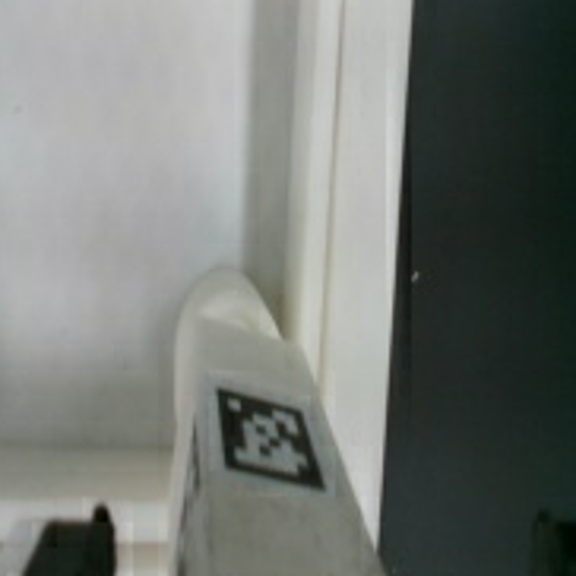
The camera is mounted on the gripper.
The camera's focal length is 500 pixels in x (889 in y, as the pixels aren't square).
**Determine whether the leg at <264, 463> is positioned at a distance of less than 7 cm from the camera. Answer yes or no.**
No

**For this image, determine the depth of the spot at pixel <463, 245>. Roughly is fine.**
Roughly 19 cm

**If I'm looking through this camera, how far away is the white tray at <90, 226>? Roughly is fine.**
Roughly 15 cm

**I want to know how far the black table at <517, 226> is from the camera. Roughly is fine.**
Roughly 19 cm

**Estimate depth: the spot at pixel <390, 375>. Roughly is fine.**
Roughly 18 cm

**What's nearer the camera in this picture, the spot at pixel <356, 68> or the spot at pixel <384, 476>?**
The spot at pixel <356, 68>

